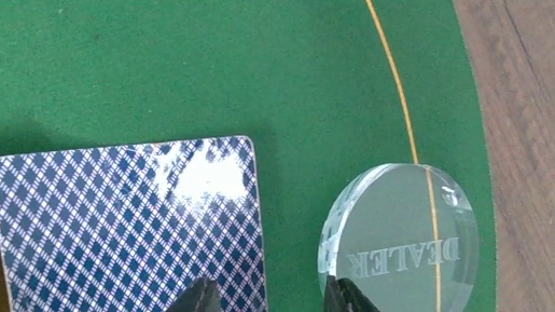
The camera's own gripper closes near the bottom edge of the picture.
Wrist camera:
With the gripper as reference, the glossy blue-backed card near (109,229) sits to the left.
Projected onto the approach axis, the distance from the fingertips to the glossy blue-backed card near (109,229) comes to 1.0 cm.
